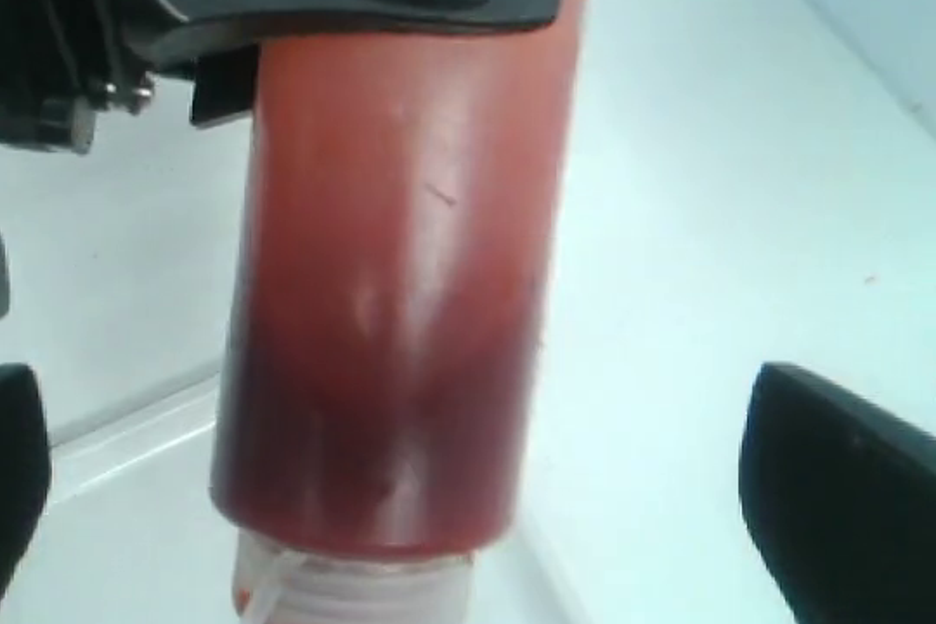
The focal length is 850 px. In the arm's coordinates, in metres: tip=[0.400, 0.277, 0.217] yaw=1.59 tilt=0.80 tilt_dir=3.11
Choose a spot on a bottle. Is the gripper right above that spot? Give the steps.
Bottle: at (403, 196)
Spot straight below the gripper: (391, 468)
Offset right in the picture ≈ 0.000 m
Offset up in the picture ≈ 0.032 m
Picture right, in the arm's axes = (cos(yaw), sin(yaw)) = (cos(1.59), sin(1.59)) = (-0.019, 1.000)
Picture up, in the arm's axes = (-sin(yaw), cos(yaw)) = (-1.000, -0.019)
Move = offset right * picture right + offset up * picture up = 0.000 * (-0.019, 1.000) + 0.032 * (-1.000, -0.019) = (-0.032, -0.001) m
Target = tip + move = (0.400, 0.277) + (-0.032, -0.001) = (0.368, 0.276) m
Length of the move = sqrt((-0.032)^2 + (-0.001)^2) = 0.032 m
Lined up (within 0.02 m)? 0.032 >= 0.02, so no
